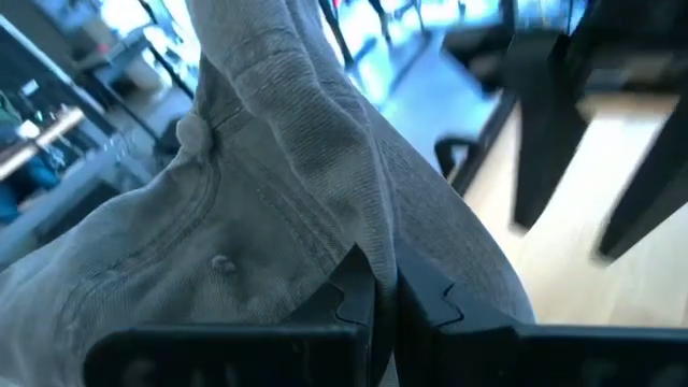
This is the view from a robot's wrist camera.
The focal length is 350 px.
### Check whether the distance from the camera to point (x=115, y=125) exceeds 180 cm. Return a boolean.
true

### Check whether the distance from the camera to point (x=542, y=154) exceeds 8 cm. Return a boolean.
true

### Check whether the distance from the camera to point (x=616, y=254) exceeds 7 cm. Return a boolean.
true

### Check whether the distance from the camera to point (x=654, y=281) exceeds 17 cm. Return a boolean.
true

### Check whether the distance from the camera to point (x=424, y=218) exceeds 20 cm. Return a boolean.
false

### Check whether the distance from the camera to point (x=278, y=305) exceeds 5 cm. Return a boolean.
true

